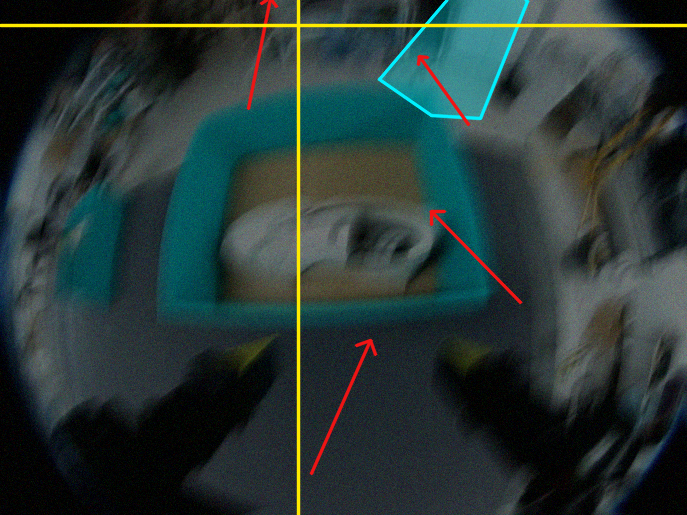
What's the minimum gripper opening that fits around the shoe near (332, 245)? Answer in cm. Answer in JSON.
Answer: {"estimate_cm": 7}
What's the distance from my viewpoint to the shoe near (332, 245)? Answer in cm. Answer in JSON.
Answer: {"estimate_cm": 24}
